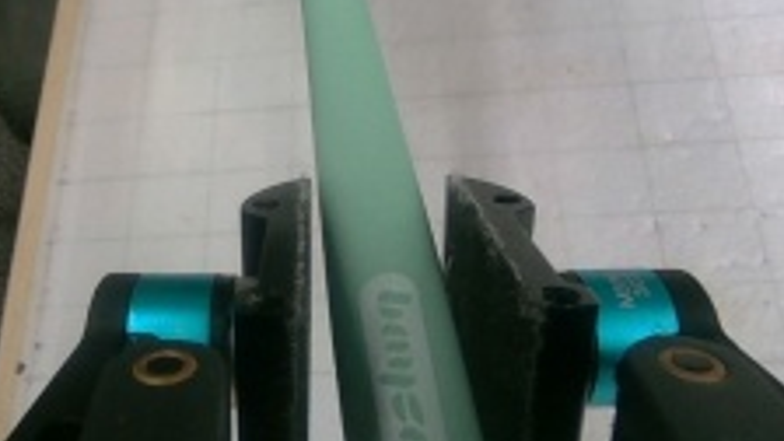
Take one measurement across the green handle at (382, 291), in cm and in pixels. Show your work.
Real size ≈ 1.3 cm
Endpoints: (331, 300), (441, 281)
Size in pixels = √((441 - 331)² + (300 - 281)²) = 112 px
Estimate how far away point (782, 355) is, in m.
0.176
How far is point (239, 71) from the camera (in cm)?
23.4
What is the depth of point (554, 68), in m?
0.217
